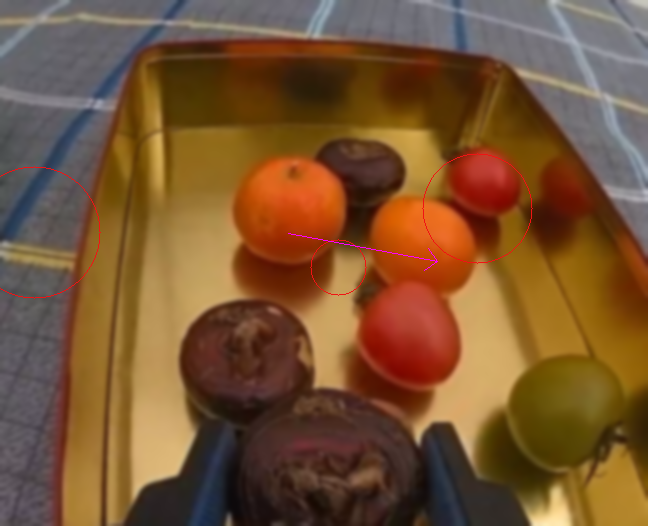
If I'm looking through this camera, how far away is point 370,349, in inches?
Approx. 6.7 inches
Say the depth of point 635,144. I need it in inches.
Approx. 12.5 inches
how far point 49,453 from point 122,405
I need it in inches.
Approx. 1.1 inches
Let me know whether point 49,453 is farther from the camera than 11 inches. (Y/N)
N
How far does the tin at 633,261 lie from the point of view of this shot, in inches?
Approx. 6.8 inches
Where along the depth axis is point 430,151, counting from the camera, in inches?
Approx. 10.7 inches
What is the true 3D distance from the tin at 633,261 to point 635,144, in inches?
Approx. 7.4 inches
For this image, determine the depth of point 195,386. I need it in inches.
Approx. 6.0 inches
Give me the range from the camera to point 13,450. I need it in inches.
Approx. 5.9 inches
